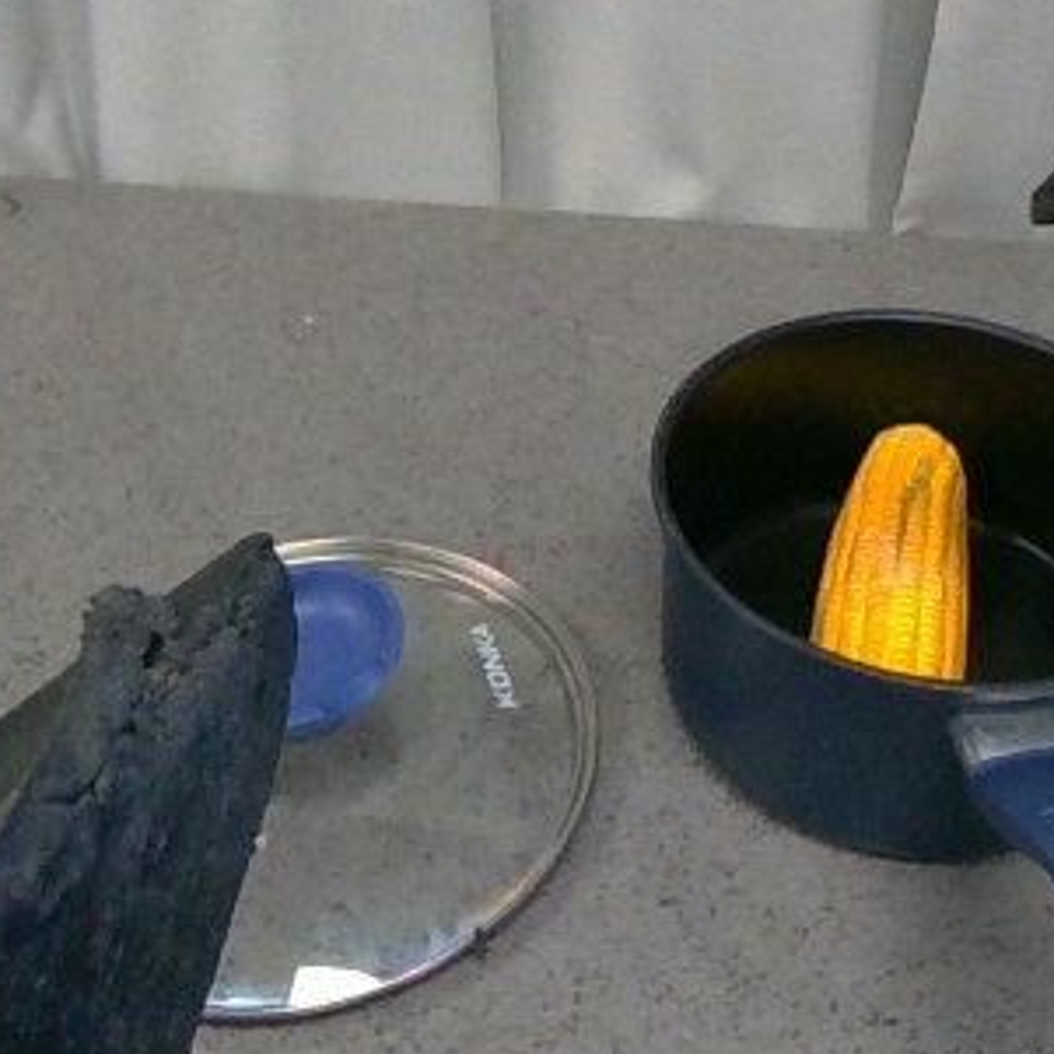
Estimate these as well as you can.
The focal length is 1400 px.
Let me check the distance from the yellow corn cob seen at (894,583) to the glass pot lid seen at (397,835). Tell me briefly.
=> ~160 mm
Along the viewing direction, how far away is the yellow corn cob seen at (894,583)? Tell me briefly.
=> The depth is 413 mm.
